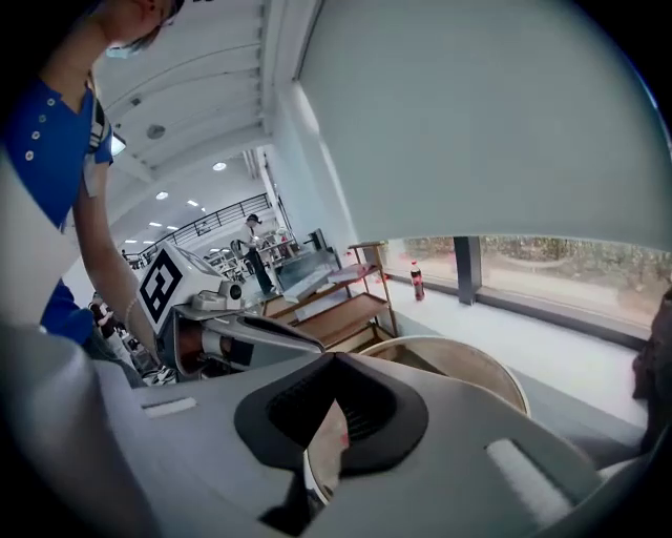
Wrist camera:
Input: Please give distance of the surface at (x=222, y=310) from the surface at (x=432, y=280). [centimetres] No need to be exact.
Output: 106 cm.
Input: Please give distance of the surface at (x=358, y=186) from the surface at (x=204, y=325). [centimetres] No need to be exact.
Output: 115 cm.
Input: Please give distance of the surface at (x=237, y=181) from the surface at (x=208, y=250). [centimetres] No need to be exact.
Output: 222 cm.
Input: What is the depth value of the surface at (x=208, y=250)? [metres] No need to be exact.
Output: 4.00 m.
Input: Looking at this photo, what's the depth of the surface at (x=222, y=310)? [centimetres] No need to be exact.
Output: 14 cm.
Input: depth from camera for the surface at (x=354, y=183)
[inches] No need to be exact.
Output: 42 in.
